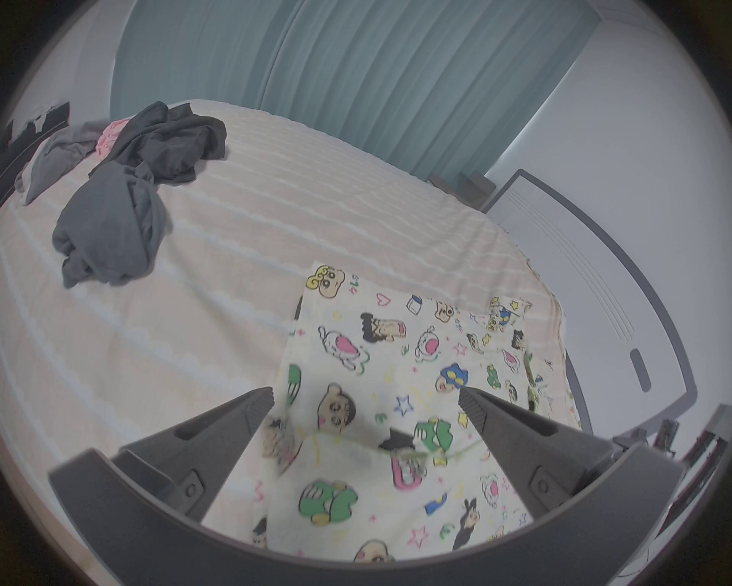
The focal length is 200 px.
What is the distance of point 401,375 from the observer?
224 millimetres

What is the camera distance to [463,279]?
0.445 m

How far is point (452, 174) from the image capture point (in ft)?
4.467

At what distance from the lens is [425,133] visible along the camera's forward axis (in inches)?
43.31

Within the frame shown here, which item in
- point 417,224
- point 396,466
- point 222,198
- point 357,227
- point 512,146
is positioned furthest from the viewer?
point 512,146

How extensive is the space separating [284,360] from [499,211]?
142.4 centimetres

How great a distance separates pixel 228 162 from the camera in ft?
1.106

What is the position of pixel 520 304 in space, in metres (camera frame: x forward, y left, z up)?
(0.401, -0.377, -0.026)

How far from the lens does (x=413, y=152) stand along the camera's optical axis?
3.976 ft

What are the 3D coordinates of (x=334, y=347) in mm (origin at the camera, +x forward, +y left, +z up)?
(202, 32, -56)

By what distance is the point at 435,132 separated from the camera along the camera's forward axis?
1.090 m

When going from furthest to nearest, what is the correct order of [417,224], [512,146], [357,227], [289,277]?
[512,146] → [417,224] → [357,227] → [289,277]

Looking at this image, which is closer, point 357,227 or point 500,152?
point 357,227

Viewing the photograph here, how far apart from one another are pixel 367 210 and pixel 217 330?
40.7 cm

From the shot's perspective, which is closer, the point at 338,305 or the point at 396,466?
the point at 396,466

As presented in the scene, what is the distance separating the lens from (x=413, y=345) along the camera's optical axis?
259 millimetres

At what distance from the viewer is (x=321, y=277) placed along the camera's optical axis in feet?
0.805

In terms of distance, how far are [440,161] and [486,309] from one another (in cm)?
139.3

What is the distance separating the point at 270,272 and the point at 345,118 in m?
1.362

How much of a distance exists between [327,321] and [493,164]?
1.782m

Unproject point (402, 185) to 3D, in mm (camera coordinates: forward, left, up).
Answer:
(766, -158, 457)

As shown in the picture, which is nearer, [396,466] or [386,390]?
[396,466]

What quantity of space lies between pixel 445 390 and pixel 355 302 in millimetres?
167
